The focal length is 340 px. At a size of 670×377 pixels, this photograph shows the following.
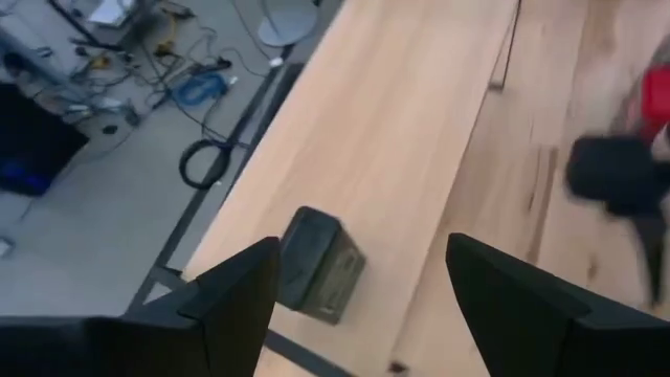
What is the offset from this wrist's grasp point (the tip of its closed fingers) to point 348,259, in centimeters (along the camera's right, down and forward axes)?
(-0.3, 2.7, 12.2)

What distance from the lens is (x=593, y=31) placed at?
0.479 m

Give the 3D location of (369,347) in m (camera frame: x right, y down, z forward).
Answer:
(0.022, 0.109, 0.238)

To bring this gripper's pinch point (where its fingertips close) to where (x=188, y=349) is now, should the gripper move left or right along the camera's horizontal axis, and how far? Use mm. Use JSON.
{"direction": "left", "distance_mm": 34}

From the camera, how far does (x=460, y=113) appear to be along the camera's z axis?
304 millimetres

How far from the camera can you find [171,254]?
1.537 m

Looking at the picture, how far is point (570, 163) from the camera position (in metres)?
0.203

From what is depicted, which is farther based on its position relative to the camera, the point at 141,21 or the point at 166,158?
the point at 141,21

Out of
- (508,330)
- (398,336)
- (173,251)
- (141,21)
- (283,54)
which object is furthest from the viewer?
(141,21)

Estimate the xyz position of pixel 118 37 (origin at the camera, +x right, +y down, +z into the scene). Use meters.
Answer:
(-1.503, -1.062, 2.305)

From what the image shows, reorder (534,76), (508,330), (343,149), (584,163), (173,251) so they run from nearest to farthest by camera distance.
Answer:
1. (508,330)
2. (584,163)
3. (343,149)
4. (534,76)
5. (173,251)

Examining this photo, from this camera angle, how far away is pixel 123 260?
1598mm

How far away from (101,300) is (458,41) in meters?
1.809

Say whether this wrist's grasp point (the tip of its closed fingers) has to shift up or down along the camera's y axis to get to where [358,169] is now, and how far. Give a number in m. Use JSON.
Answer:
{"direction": "up", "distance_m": 0.039}

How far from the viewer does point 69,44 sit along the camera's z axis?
259.0 centimetres

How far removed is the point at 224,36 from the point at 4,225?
1.698 meters

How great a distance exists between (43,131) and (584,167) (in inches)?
95.55

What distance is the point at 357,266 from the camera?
0.834ft

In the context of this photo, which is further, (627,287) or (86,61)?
(86,61)

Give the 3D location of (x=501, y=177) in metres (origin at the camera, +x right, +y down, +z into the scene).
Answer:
(0.204, -0.018, 0.419)

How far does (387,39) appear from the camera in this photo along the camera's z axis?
37.1 cm

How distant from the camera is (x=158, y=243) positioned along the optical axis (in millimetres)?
1585

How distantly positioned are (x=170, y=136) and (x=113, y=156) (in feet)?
1.234

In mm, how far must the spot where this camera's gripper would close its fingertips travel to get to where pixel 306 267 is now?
90

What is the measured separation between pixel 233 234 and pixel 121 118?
7.252ft

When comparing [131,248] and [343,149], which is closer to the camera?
[343,149]

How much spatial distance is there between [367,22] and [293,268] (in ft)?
1.039
